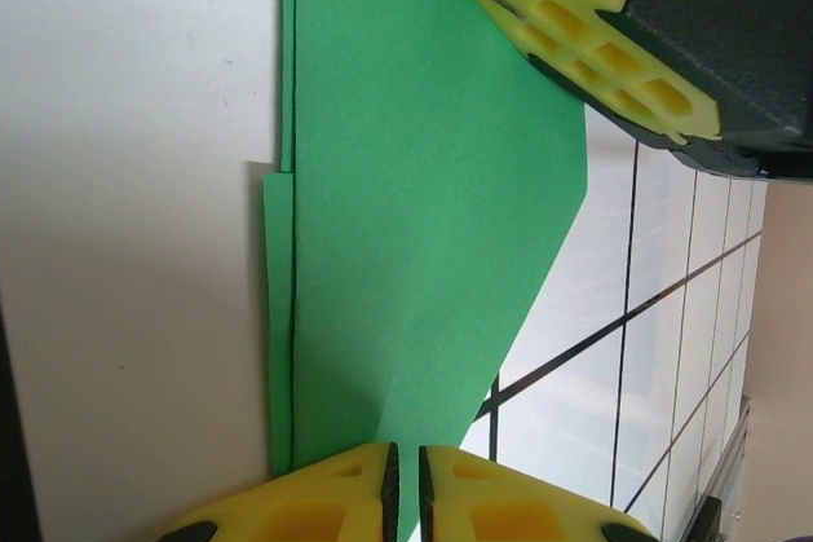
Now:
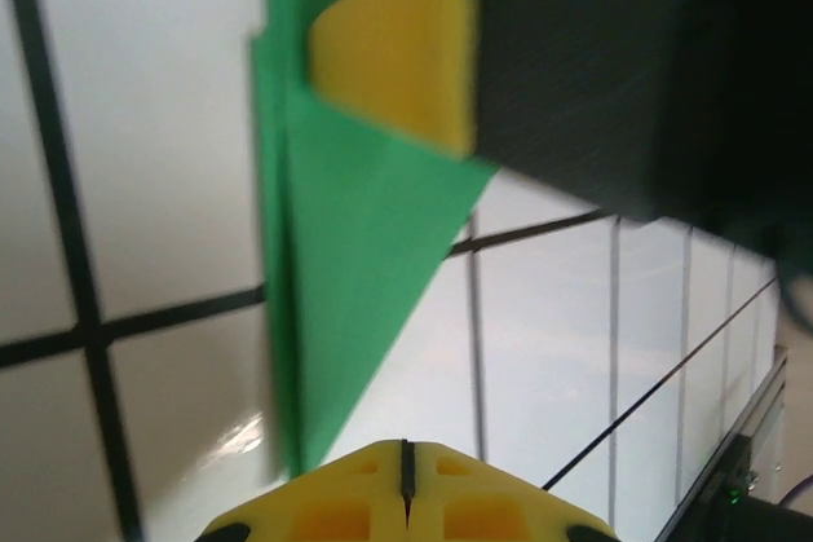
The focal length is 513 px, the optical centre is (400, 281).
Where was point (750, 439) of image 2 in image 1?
[720, 501]
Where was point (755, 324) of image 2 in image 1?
[728, 386]
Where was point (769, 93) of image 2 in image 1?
out of view
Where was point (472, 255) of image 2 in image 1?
[497, 405]
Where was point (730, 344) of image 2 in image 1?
[708, 412]
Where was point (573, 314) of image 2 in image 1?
[583, 433]
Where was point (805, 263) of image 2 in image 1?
moved
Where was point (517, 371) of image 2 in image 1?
hidden
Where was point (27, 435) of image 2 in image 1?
out of view
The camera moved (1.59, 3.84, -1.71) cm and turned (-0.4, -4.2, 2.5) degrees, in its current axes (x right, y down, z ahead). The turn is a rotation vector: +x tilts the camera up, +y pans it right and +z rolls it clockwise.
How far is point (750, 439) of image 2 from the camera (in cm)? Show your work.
Same point in image 1: (720, 501)
Lens distortion: small
With the camera's turn undone = (720, 501) rotated by (0.4, 4.2, -2.5) degrees = (784, 492)
Disparity in y = 492 − 439 = 53 px
Pixels from centre = 492 − 281 = 211 px
Depth = (focal length × move down − pixels from centre × move ahead) ÷ disparity = (513 × 3.84 − 211 × (-1.71)) ÷ 53 = (1969.92 − (-360.81)) ÷ 53 = 2330.73 ÷ 53 = 44.0 cm
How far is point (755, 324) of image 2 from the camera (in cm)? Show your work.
Same point in image 1: (728, 386)
Lens distortion: small
With the camera's turn undone = (728, 386) rotated by (0.4, 4.2, -2.5) degrees = (788, 372)
Disparity in y = 372 − 324 = 48 px
Pixels from centre = 372 − 281 = 91 px
Depth = (focal length × move down − pixels from centre × move ahead) ÷ disparity = (513 × 3.84 − 91 × (-1.71)) ÷ 48 = (1969.92 − (-155.61)) ÷ 48 = 2125.53 ÷ 48 = 44.3 cm
